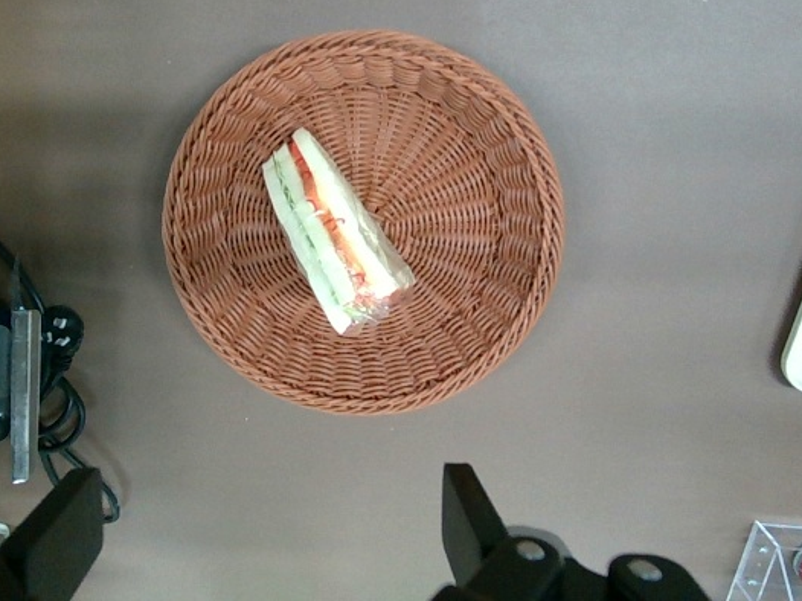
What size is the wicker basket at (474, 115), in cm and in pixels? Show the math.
Actual size ≈ 29.2 cm
Edge pixels: (162, 222), (563, 222)
Apparent size = 563 − 162 = 401 px
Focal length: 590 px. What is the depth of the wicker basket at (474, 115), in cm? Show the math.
Depth = focal length × actual size ÷ apparent size = 590 × 29.2 ÷ 401 = 43.0 cm
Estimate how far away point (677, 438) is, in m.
0.547
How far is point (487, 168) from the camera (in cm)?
46.5
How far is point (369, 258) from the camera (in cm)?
37.8
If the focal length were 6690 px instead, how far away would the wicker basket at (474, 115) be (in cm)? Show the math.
Depth = focal length × actual size ÷ apparent size = 6690 × 29.2 ÷ 401 = 487.2 cm
